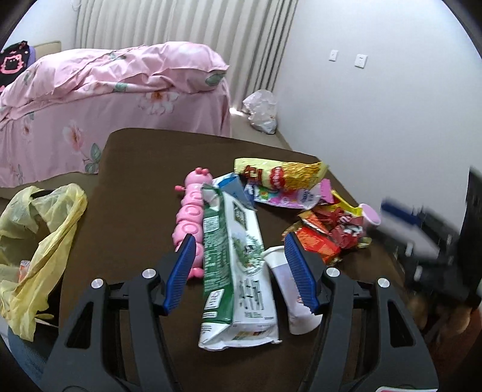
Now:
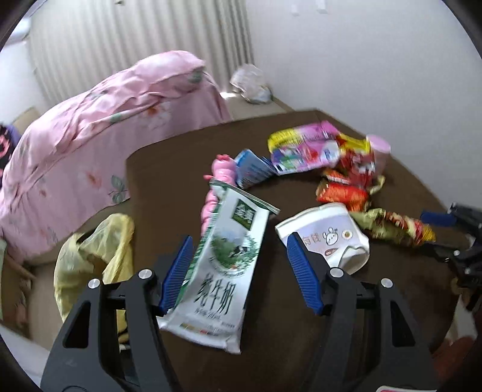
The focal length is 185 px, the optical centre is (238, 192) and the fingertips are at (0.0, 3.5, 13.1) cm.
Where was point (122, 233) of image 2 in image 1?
[72, 209]
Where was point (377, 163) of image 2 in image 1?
[362, 229]
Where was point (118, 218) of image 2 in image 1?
[74, 191]
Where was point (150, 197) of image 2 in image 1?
[115, 183]
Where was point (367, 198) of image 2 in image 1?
[338, 255]
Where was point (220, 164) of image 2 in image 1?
[195, 178]
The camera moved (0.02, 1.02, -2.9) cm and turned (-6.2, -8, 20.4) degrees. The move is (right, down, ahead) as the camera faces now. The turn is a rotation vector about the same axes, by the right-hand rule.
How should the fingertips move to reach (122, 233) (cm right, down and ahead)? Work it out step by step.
Match in image 1: (72, 209)
Lens distortion: too large to triangulate
Depth: about 19.8 cm
Right of the camera: about -14.9 cm
Down from the camera: about 5.3 cm
From the fingertips = (right, down, depth) - fingertips = (-14.9, 5.3, 19.8) - (0.0, 3.5, 13.1) = (-14.9, 1.8, 6.7) cm
If I closed now, would that point be between the fingertips? no
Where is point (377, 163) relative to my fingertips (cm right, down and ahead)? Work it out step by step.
Match in image 1: (362, 229)
Lens distortion: too large to triangulate
Depth: about 24.0 cm
Right of the camera: about 22.9 cm
Down from the camera: about -4.8 cm
From the fingertips = (right, down, depth) - fingertips = (22.9, -4.8, 24.0) - (0.0, 3.5, 13.1) = (22.9, -8.3, 10.9) cm
If I closed now, would that point be between the fingertips? no
